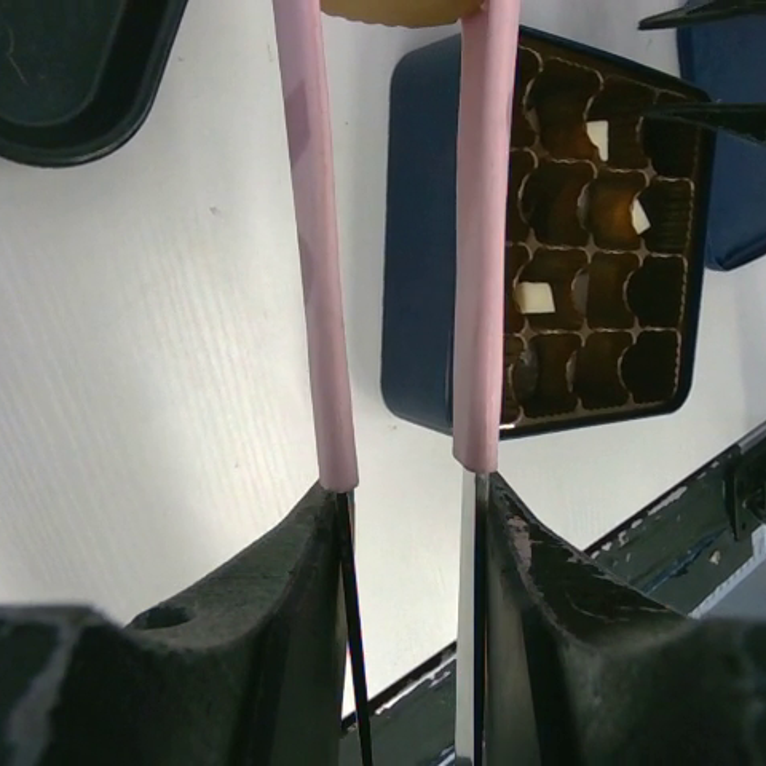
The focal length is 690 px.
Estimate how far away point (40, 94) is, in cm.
24.2
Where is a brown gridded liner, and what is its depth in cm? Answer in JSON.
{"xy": [596, 367], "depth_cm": 38.2}
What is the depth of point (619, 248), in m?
0.380
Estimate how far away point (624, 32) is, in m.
0.416
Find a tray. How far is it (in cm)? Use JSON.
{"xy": [27, 78], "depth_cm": 23.9}
